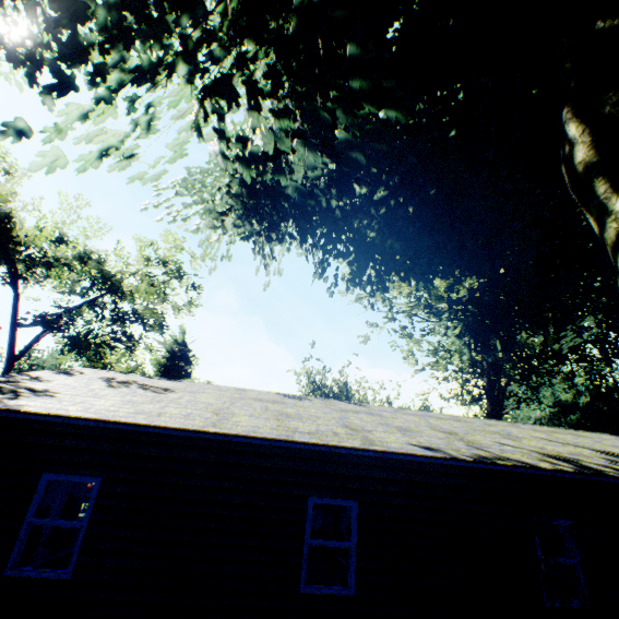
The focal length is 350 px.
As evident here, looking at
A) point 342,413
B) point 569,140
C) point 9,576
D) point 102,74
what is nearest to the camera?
point 569,140

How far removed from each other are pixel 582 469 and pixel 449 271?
4.85m

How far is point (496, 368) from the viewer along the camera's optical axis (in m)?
22.3

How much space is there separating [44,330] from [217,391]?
15.0 metres

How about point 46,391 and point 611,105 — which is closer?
point 611,105

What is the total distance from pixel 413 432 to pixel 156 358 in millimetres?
27993

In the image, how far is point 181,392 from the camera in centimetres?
987

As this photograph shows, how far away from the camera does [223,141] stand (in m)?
7.47

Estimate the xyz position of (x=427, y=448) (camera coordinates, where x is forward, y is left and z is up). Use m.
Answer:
(6.90, -2.40, -2.84)

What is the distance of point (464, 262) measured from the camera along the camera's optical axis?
287 inches

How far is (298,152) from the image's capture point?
6165 mm

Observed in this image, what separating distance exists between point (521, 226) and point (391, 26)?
444 centimetres

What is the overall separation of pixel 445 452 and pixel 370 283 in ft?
17.2

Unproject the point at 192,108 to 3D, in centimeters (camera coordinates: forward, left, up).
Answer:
(717, 229, 394)

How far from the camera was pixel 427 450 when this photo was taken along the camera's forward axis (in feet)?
22.0

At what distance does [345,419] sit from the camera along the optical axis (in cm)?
898

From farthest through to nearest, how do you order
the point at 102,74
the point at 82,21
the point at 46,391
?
the point at 46,391, the point at 102,74, the point at 82,21

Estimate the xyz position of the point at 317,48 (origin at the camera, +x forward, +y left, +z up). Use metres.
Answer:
(7.82, -0.18, 5.62)

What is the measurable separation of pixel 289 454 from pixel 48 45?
7490 millimetres

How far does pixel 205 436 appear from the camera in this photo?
19.9 ft

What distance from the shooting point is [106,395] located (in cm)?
793

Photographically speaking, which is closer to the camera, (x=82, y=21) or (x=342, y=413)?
(x=82, y=21)

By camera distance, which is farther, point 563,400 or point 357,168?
point 563,400
